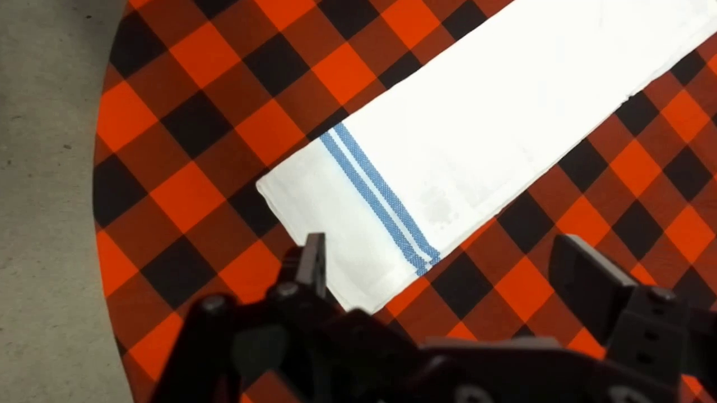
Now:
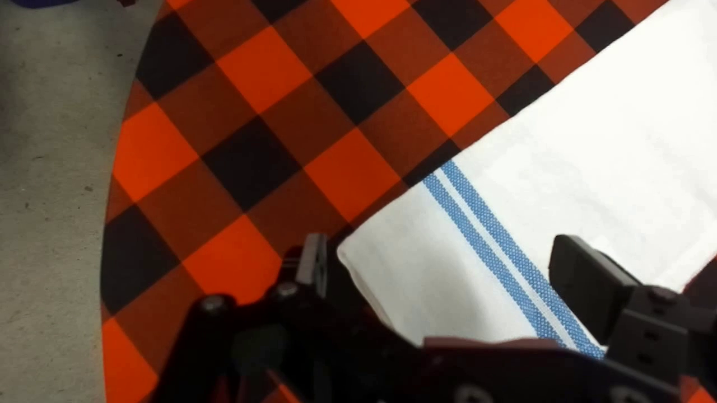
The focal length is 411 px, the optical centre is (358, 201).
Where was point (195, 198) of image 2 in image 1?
[157, 149]
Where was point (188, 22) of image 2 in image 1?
[146, 18]
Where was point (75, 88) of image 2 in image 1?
[47, 50]
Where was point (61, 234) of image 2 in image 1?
[45, 189]
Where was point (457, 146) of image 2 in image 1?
[346, 112]
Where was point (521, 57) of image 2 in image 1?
[399, 45]
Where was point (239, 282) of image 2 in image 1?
[190, 207]
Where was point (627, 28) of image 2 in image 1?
[481, 21]
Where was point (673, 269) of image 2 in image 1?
[493, 197]
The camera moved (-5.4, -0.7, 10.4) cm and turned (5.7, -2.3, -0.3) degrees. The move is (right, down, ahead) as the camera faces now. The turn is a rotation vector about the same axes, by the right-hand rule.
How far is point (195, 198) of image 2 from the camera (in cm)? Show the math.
Same point in image 1: (157, 149)
Lens distortion: small
Without the rotation = (157, 149) rotated by (-5.7, 2.3, 0.3) degrees = (179, 190)
Disparity in x = 179 − 195 = -16 px
Pixels from centre = 179 − 358 = -179 px
Depth = (focal length × move right − pixels from centre × move ahead) / disparity = (411 × (-5.4) − (-179) × 10.4) / (-16) = (-2219.4 − (-1861.6)) / (-16) = -357.8 / (-16) = 22.4 cm
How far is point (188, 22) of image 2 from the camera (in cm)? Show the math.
Same point in image 1: (146, 18)
Lens distortion: small
Without the rotation = (146, 18) rotated by (-5.7, 2.3, 0.3) degrees = (175, 67)
Disparity in y = 67 − 22 = 45 px
Pixels from centre = 67 − 201 = -134 px
Depth = (focal length × move down − pixels from centre × move ahead) / disparity = (411 × (-0.7) − (-134) × 10.4) / 45 = (-287.7 − (-1393.6)) / 45 = 1105.9 / 45 = 24.6 cm
